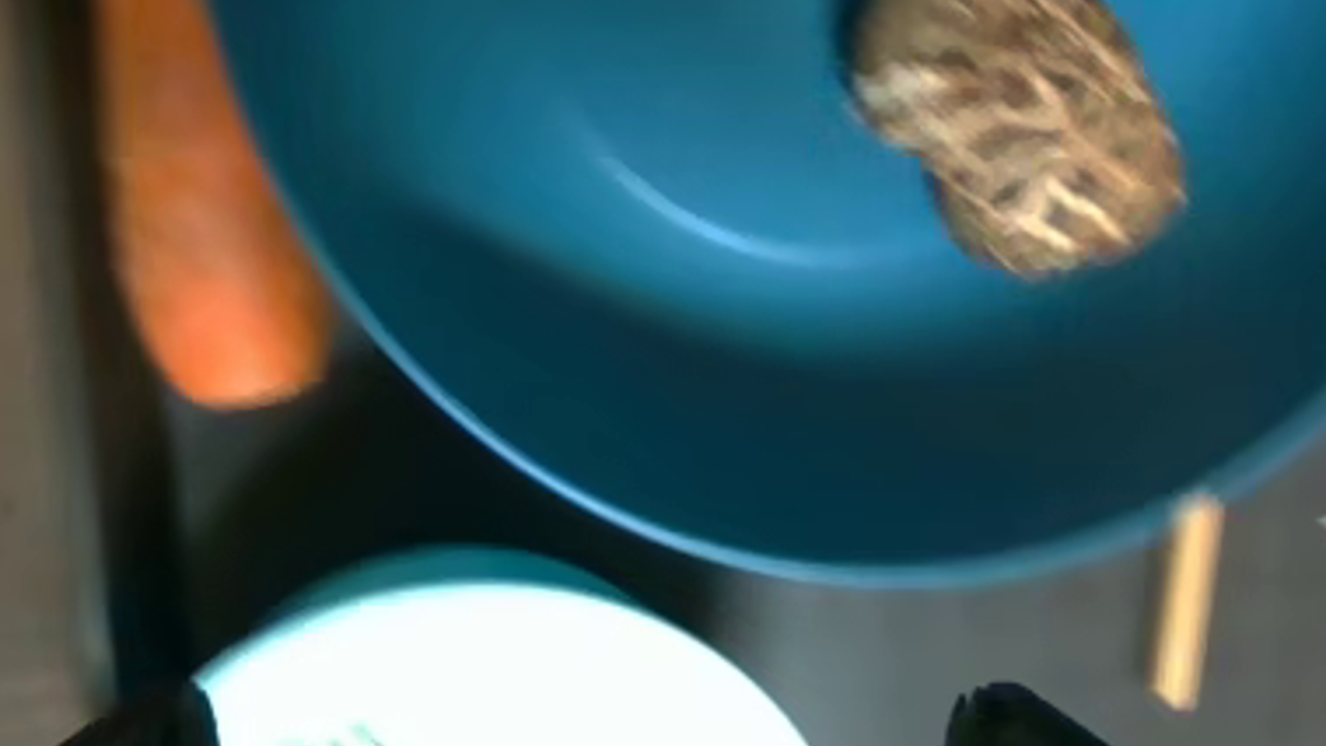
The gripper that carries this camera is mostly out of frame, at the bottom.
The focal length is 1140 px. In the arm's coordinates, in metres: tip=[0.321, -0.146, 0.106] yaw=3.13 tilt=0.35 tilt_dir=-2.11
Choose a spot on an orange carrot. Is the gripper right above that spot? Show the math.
Orange carrot: pixel (215, 264)
Spot straight below the gripper: (474, 433)
Offset right in the image ≈ -0.039 m
Offset up in the image ≈ 0.033 m
Image right, in the arm's axes = (cos(yaw), sin(yaw)) = (cos(3.13), sin(3.13)) = (-1.000, 0.012)
Image up, in the arm's axes = (-sin(yaw), cos(yaw)) = (-0.012, -1.000)
Move = offset right × image right + offset up × image up = -0.039 × (-1.000, 0.012) + 0.033 × (-0.012, -1.000) = (0.039, -0.033) m
Goal = tip + move = (0.321, -0.146) + (0.039, -0.033) = (0.360, -0.179) m
Length of the move = √(0.039² + (-0.033)²) = 0.051 m
Lined up (within 0.02 m)? 0.051 ≥ 0.02, so no
